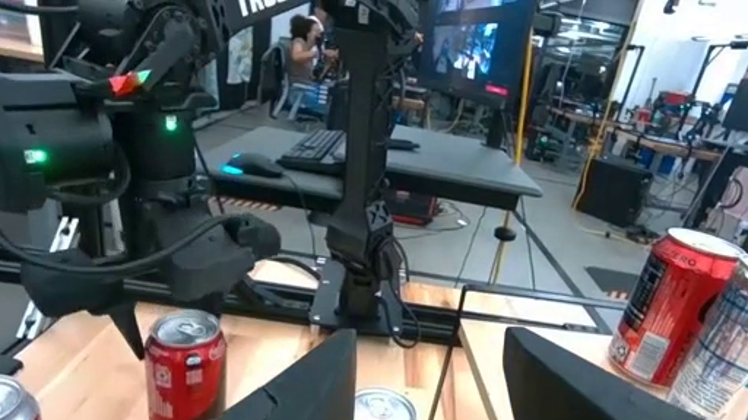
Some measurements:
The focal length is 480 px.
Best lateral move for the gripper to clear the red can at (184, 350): right.
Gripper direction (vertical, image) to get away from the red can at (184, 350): up.
